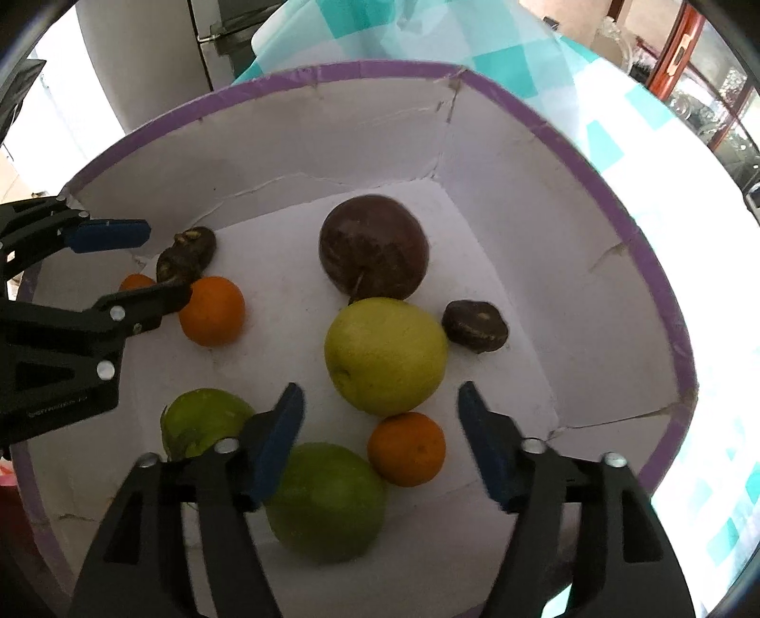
With the gripper opened to 6.3 cm, will the dark wrinkled fruit seen at (475, 326) fit between the fingers?
[A] No
[B] Yes
Answer: B
Would you say the dark wrinkled fruit seen at (475, 326) or the yellow-green apple seen at (384, 354) is farther from the camera?
[A] the yellow-green apple
[B] the dark wrinkled fruit
Answer: B
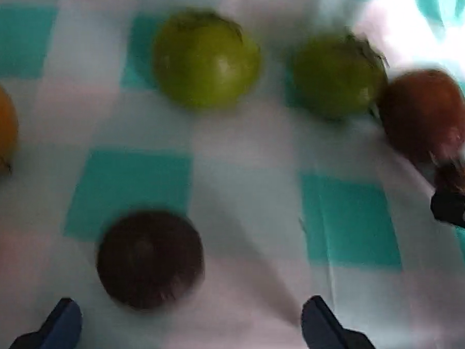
Would you say the teal-and-white checked tablecloth seen at (138, 178) or the dark purple fruit seen at (151, 259) is farther from the camera?
[A] the dark purple fruit
[B] the teal-and-white checked tablecloth
Answer: B
